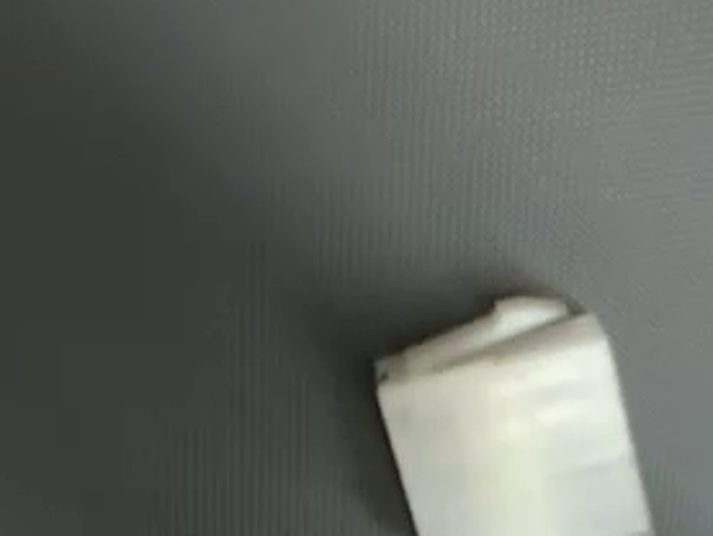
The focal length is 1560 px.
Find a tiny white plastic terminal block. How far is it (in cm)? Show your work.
Position in the image: (503, 413)
Opposite edges: (404, 482), (627, 418)
Size in pixels = √((627 − 404)² + (482 − 418)²) = 232 px
True size ≈ 2.5 cm
Distance from the camera = focal length × true size / size in pixels = 1560 × 2.5 / 232 = 16.8 cm
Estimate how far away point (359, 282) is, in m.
0.179
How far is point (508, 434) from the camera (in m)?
0.166
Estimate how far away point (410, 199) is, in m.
0.177
